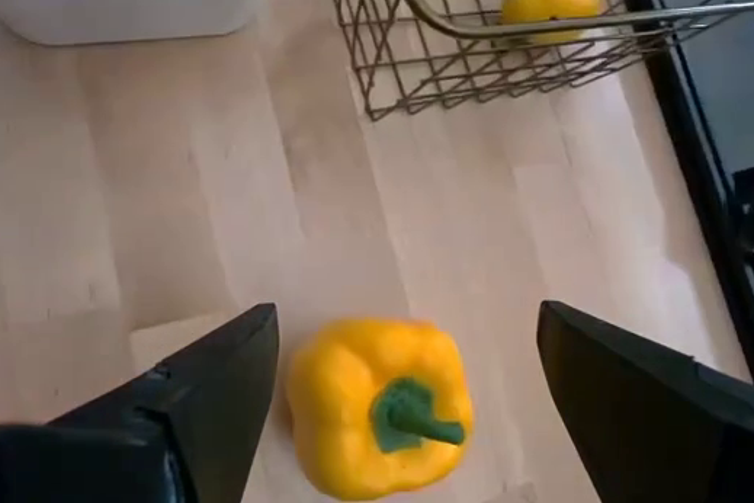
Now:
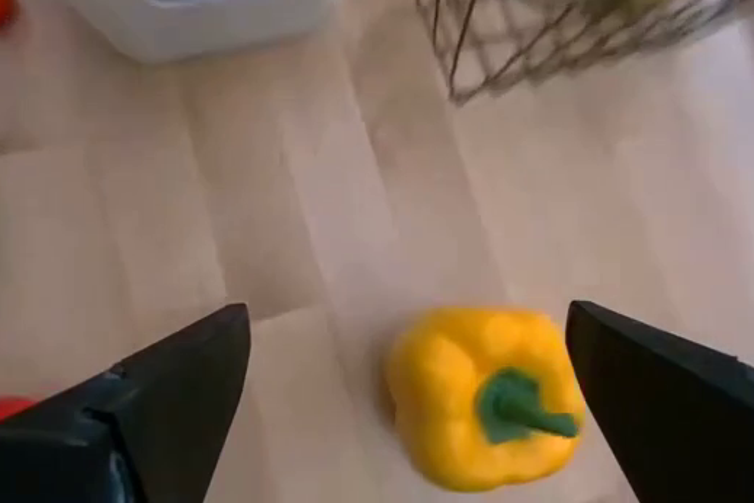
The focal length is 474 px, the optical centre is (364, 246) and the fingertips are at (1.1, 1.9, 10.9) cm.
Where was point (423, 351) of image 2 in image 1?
[322, 361]
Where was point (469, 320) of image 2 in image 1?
[368, 331]
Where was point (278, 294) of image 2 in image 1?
[177, 301]
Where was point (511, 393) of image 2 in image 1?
[405, 402]
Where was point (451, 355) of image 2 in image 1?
[349, 366]
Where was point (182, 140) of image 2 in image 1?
[79, 130]
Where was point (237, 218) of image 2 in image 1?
[137, 219]
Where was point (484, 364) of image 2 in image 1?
[380, 374]
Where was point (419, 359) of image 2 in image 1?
[317, 370]
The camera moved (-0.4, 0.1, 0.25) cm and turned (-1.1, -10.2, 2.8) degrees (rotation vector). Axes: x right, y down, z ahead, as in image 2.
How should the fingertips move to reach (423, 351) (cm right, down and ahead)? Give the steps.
Same point in image 1: (322, 361)
Lens distortion: small
With the camera's turn undone = (322, 361) rotated by (1.1, 10.2, -2.8) degrees = (412, 351)
Disparity in x = 412 - 423 = -11 px
Pixels from centre = 412 - 364 = 48 px
Depth = (focal length * move right - pixels from centre * move ahead) / disparity = (474 * (-0.4) - 48 * 0.25) / (-11) = (-189.6 - 12) / (-11) = -201.6 / (-11) = 18.3 cm
Right of the camera = (x - centre x) * depth / focal length = (423 - 364) * 18.3 / 474 = 2.3 cm
Down from the camera = (y - centre y) * depth / focal length = (351 - 246) * 18.3 / 474 = 4.1 cm
From the fingertips = (right, down, depth) - fingertips = (2.3, 4.1, 18.3) - (1.1, 1.9, 10.9) = (1.2, 2.2, 7.4) cm
Between the fingers? no
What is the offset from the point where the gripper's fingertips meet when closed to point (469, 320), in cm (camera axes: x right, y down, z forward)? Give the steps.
Same point in image 1: (368, 331)
Lens distortion: small, but the parallax is too slight for a reliable depth
Estimated depth ≈ 18.0 cm
Right of the camera = (x - centre x) * depth / focal length = (469 - 364) * 18.0 / 474 = 4.0 cm
Down from the camera = (y - centre y) * depth / focal length = (320 - 246) * 18.0 / 474 = 2.8 cm
From the fingertips = (right, down, depth) - fingertips = (4.0, 2.8, 18.0) - (1.1, 1.9, 10.9) = (2.9, 0.9, 7.1) cm
Between the fingers? no
